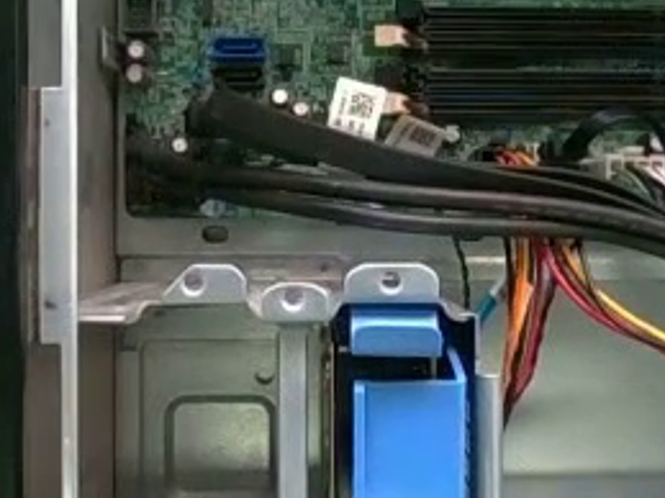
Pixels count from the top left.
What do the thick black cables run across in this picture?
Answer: The thick black cables run across the lower part of the circuit board.
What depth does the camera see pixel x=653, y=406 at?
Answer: 34.5 centimetres.
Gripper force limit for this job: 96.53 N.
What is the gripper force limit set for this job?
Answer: The gripper force limit is 96.53 N.
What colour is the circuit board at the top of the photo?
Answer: The circuit board is green.
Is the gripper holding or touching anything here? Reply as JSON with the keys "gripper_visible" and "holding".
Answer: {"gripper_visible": false, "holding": null}
